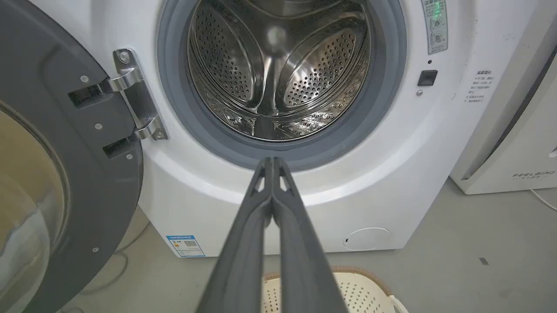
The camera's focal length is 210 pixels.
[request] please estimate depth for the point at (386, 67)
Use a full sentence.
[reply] Looking through the camera, the point at (386, 67) is about 287 mm away.
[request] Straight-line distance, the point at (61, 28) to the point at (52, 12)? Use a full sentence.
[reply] In the real scene, the point at (61, 28) and the point at (52, 12) are separated by 41 mm, point to point.
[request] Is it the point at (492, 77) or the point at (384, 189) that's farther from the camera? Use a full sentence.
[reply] Given the point at (492, 77) and the point at (384, 189), the farther one from the lens is the point at (384, 189).
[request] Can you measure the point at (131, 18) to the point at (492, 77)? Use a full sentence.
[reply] The segment joining the point at (131, 18) and the point at (492, 77) has a length of 476 mm.
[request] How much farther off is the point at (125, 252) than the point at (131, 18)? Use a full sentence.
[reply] The point at (125, 252) is farther from the camera than the point at (131, 18) by 382 mm.
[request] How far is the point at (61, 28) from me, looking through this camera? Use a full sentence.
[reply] From the lens, the point at (61, 28) is about 216 mm away.
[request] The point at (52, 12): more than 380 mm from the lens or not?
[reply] No
